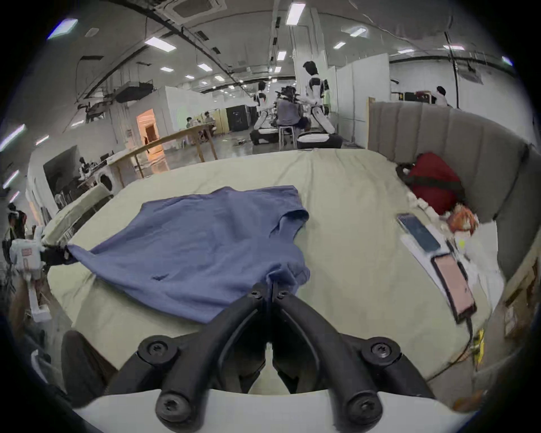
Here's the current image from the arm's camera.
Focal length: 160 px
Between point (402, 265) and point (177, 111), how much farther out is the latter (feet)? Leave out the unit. 16.2
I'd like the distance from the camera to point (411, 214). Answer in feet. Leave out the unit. 1.1
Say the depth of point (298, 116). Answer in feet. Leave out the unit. 8.2
